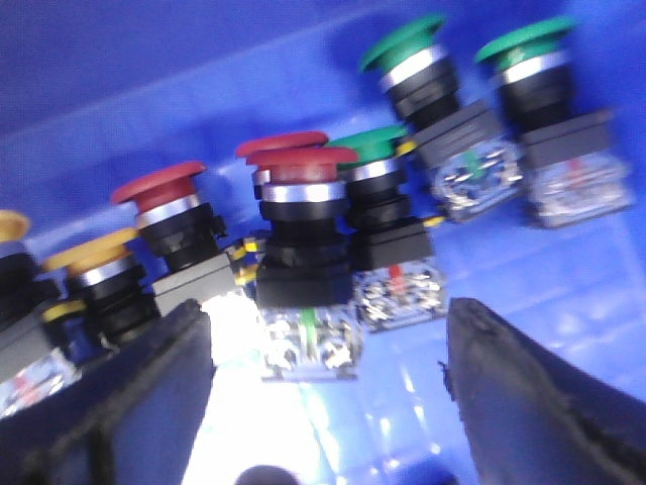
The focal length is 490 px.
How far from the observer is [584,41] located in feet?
0.641

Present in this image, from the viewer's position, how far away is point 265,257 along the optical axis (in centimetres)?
17.3

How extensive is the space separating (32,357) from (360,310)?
0.113 meters

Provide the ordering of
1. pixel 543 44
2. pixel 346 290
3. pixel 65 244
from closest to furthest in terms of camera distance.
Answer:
pixel 346 290, pixel 543 44, pixel 65 244

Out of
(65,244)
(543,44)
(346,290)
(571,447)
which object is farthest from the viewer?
(65,244)

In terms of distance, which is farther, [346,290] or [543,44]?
[543,44]

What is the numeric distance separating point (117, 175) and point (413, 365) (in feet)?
0.500

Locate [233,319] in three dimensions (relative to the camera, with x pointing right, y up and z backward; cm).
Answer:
(-3.5, -3.8, -19.1)

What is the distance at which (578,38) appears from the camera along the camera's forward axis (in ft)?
0.640

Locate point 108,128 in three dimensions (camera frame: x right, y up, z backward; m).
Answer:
(-0.092, 0.039, -0.213)

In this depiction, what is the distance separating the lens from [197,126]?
21.3cm

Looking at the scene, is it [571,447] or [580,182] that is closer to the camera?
[571,447]

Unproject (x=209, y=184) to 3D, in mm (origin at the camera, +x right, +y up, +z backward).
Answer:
(-49, 15, -214)

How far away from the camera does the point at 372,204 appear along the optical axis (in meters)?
0.191

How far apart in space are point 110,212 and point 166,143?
1.50 inches

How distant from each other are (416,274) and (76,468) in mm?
144

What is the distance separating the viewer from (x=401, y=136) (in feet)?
0.620

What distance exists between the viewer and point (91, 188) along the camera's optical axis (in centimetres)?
21.4

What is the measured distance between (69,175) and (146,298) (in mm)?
67

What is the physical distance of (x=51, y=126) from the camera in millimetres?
211

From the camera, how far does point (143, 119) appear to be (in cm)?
21.3

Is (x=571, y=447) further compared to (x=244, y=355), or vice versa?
(x=244, y=355)

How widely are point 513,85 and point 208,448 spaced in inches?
7.79
